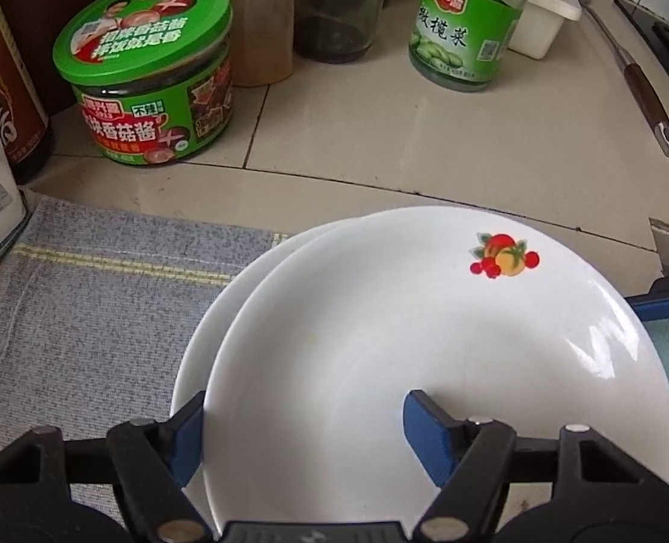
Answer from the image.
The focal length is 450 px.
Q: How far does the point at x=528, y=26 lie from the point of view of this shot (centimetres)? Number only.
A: 32.5
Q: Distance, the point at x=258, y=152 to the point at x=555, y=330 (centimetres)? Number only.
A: 19.0
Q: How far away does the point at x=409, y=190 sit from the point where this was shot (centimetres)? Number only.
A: 25.9
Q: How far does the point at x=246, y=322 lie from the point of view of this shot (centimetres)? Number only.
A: 13.8
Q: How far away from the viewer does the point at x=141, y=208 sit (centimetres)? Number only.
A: 23.4
